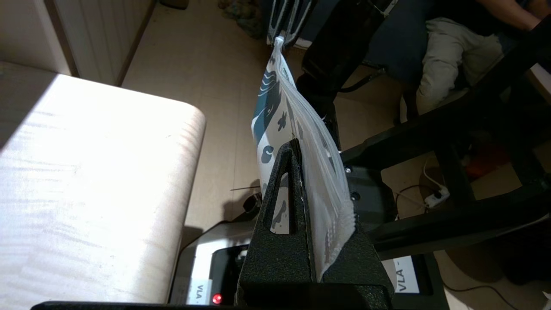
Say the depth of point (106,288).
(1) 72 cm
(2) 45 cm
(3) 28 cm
3
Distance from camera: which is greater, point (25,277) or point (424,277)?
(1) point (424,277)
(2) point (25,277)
1
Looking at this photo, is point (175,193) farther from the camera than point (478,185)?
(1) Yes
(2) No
2
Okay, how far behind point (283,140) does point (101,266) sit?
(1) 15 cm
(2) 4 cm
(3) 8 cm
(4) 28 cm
1
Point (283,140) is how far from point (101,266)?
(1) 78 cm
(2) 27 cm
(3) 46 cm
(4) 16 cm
2
